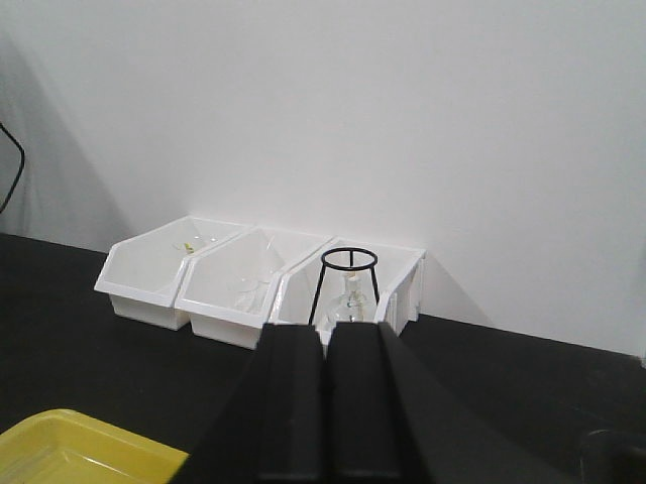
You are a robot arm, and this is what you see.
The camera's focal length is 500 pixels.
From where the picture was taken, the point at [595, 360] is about 68.8 centimetres away.
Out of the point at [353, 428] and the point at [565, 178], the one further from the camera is the point at [565, 178].
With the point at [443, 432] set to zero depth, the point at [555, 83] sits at 57.7 centimetres.
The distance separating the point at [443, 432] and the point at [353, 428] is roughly 1.5 centimetres.
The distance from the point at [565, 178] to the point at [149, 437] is 61.0 centimetres.
